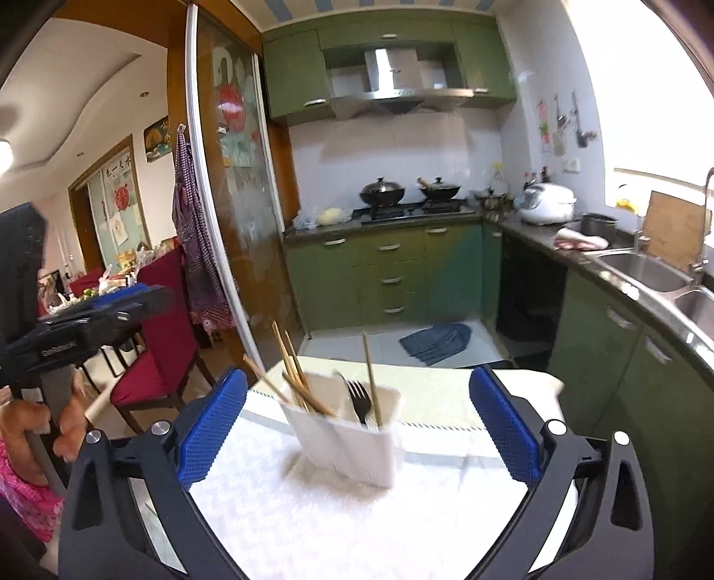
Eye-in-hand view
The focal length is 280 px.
How far does pixel (575, 280) lie from the point of view of this shot in m? Digits only.
Answer: 0.73
Can you estimate how far pixel (465, 451) is from pixel (364, 213) in m? Digits only.
Answer: 1.85
is pixel (430, 254) more distant from the lens than pixel (364, 213)
Write 1 for yes and 0 for no.
Answer: 0
Give the depth of pixel (465, 451) relative to the camera. Answer in m. Digits only.
Answer: 0.34
Which of these is closer to the viewer: pixel (383, 254) or pixel (294, 175)?
Answer: pixel (383, 254)
Tell me the distance from the viewpoint to pixel (126, 203). Answer in m. Digits only.
Answer: 2.25
